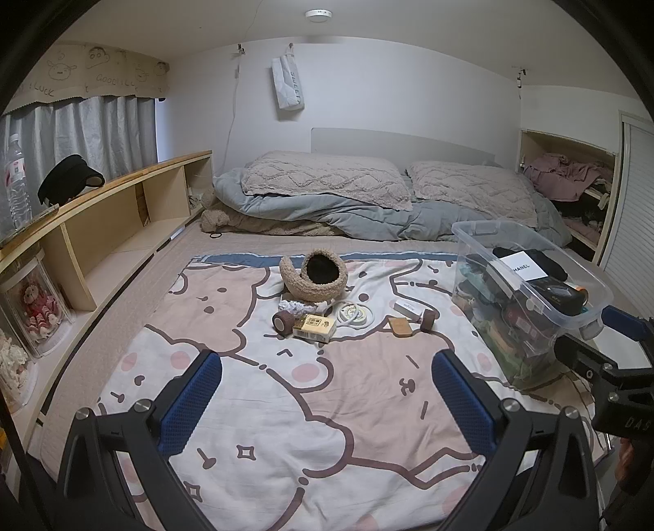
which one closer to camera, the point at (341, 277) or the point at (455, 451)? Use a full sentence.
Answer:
Depth-wise, of the point at (341, 277) and the point at (455, 451), the nearer is the point at (455, 451).
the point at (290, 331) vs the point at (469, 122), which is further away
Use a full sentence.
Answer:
Looking at the point at (290, 331) and the point at (469, 122), the one further back is the point at (469, 122).
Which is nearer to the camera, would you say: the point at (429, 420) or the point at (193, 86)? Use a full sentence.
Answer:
Comparing how far the point at (429, 420) and the point at (193, 86) are from the camera, the nearer is the point at (429, 420).
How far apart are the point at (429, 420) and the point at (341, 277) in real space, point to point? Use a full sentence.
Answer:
Going straight from the point at (429, 420) to the point at (341, 277) covers 34.2 cm.
